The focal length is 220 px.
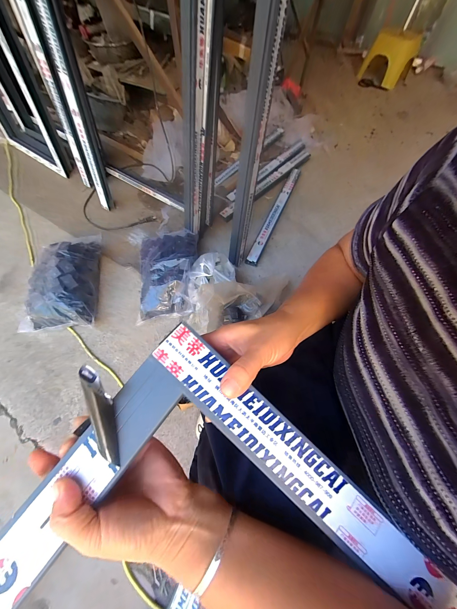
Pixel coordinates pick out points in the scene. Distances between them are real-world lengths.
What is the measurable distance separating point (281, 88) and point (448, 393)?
6.121 ft

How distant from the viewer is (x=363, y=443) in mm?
219

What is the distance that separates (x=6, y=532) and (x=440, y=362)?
0.371 metres

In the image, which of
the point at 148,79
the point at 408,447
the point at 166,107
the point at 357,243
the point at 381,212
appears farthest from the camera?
the point at 166,107

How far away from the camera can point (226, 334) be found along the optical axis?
0.806 feet

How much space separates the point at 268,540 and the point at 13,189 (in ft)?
5.500

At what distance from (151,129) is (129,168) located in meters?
0.330

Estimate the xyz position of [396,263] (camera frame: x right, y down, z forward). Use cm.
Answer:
(15.4, -3.8, 20.5)

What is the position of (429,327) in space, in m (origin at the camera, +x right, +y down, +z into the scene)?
(0.162, 0.018, 0.180)

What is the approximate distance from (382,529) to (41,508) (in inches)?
11.74

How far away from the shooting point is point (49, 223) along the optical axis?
41.41 inches

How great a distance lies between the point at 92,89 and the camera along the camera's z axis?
46.38 inches

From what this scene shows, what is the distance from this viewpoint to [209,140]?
0.729 meters

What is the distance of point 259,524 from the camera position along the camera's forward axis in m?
0.206

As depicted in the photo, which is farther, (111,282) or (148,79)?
(148,79)

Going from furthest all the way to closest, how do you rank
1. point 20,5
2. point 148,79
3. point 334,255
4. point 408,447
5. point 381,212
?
1. point 148,79
2. point 20,5
3. point 334,255
4. point 381,212
5. point 408,447

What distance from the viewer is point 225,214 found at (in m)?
1.021

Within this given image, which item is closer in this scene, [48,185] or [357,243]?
[357,243]

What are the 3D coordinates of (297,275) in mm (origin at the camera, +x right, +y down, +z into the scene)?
(278, -117, 895)

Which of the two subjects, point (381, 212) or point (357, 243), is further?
point (357, 243)

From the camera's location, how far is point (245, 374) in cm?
20.7

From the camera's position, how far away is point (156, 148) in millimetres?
1179

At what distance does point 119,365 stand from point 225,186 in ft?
2.985
